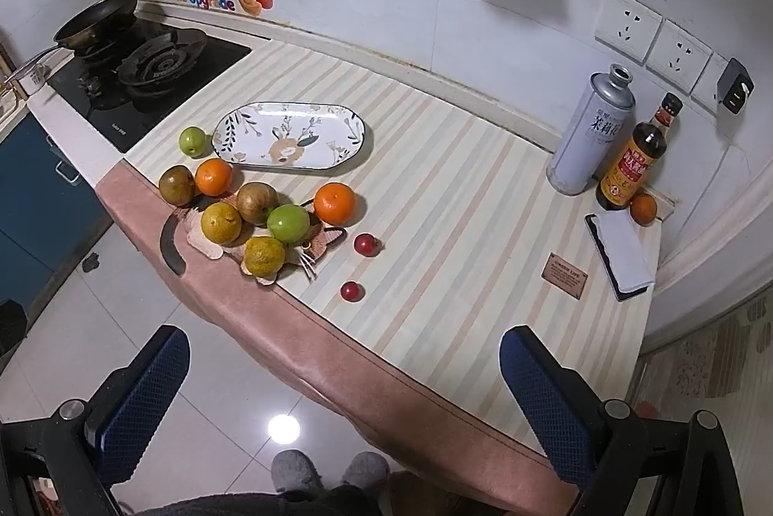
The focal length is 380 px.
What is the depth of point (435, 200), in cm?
57.6
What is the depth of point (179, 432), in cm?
106.8
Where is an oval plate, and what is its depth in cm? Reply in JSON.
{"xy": [304, 136], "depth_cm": 65.5}
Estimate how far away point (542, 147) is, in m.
0.625
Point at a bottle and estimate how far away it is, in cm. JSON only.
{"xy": [648, 144], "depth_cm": 41.4}
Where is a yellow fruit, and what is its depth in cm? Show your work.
Pixel: (220, 221)
Edge pixels: (206, 208), (235, 238)
Span in the image = sqrt((235 - 206)^2 + (238 - 208)^2) = 42 px
Real span ≈ 6.1 cm
Distance from the camera = focal length * real span / span in the image = 380 * 6.1 / 42 = 55.2 cm
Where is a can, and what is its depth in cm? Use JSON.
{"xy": [604, 108], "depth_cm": 41.0}
